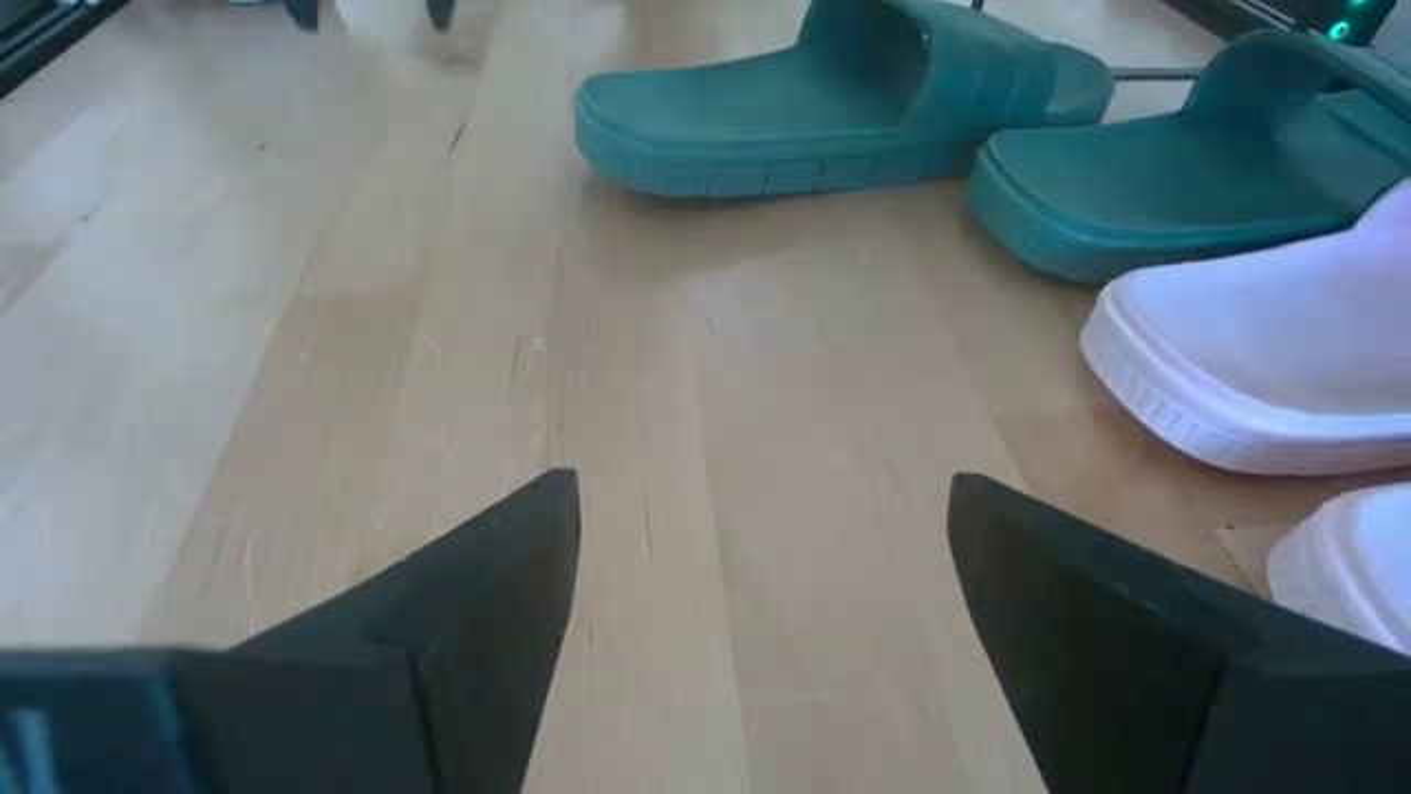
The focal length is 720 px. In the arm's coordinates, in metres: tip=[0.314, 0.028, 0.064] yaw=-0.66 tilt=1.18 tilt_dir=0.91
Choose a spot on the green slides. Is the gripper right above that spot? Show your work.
Green slides: pixel (849, 100)
Going straight down, the gripper lands at: (747, 731)
Error right in the image ≈ 0.052 m
Error up in the image ≈ 0.254 m
Image right, in the arm's axes = (cos(yaw), sin(yaw)) = (cos(-0.66), sin(-0.66)) = (0.790, -0.613)
Image up, in the arm's axes = (-sin(yaw), cos(yaw)) = (0.613, 0.790)
Move = error right · image right + error up · image up = 0.052 · (0.790, -0.613) + 0.254 · (0.613, 0.790) = (0.197, 0.169) m
Target = tip + move = (0.314, 0.028) + (0.197, 0.169) = (0.511, 0.197) m
Distance to move = √(0.197² + 0.169²) = 0.260 m
Lined up (within 0.02 m)? 0.260 ≥ 0.02, so no
